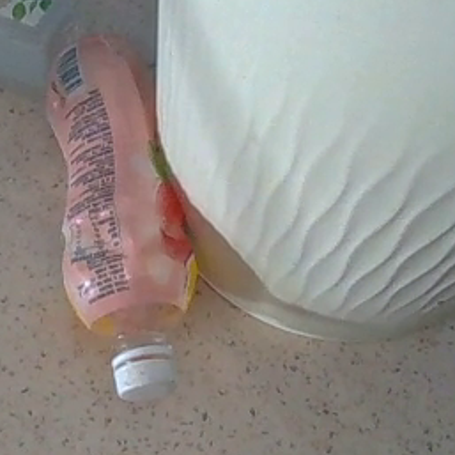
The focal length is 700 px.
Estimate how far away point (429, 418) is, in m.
0.381
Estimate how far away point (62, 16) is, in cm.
41.1
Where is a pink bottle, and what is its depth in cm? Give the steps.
Location: (128, 250)
Opposite edges: (64, 231), (180, 204)
Size in the image = sqrt((180 - 64)^2 + (231 - 204)^2) = 119 px
Actual size: about 6.1 cm
Distance = focal length * actual size / size in the image = 700 * 6.1 / 119 = 35.9 cm
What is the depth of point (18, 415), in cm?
36.6
